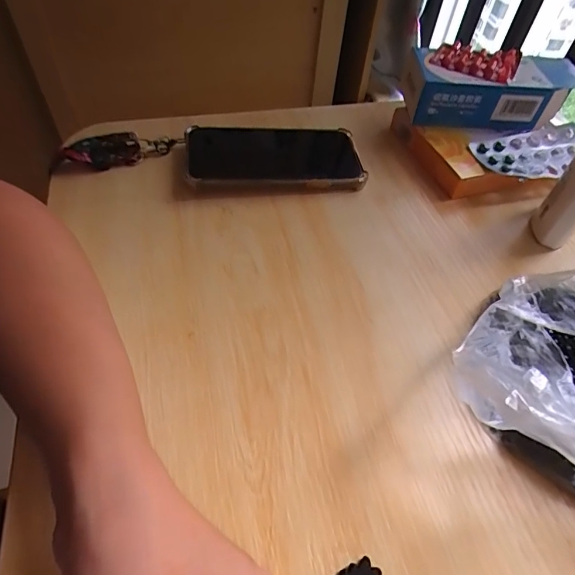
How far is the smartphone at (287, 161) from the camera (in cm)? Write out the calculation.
Edge pixels: (186, 156), (361, 161)
True span parallel to the image plane: about 16.1 cm
Span in pixels = sqrt((361 - 186)^2 + (161 - 156)^2) = 175 px
Focal length: about 410 px
Distance = focal length * true span / span in pixels = 410 * 16.1 / 175 = 37.7 cm
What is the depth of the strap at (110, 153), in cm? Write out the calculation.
Edge pixels: (55, 160), (184, 140)
True span parallel to the image plane: about 12.0 cm
Span in pixels = sqrt((184 - 55)^2 + (160 - 140)^2) = 131 px
Distance = focal length * true span / span in pixels = 410 * 12.0 / 131 = 37.6 cm
